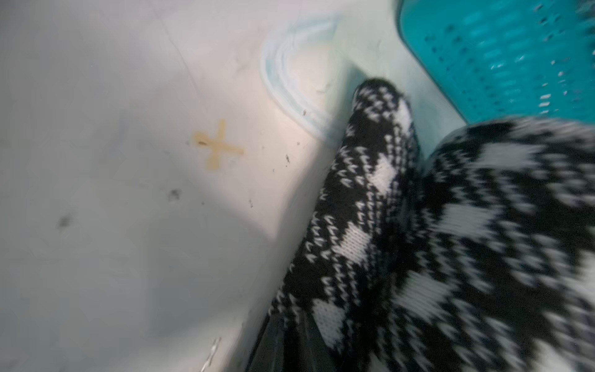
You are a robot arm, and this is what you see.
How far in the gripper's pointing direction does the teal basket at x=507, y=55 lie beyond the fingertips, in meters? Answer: Approx. 0.099 m.
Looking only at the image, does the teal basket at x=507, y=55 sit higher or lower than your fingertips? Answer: In the image, the teal basket at x=507, y=55 appears higher than the fingertips.
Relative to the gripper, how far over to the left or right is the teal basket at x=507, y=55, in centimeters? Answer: Close to 14.1 cm to the right.
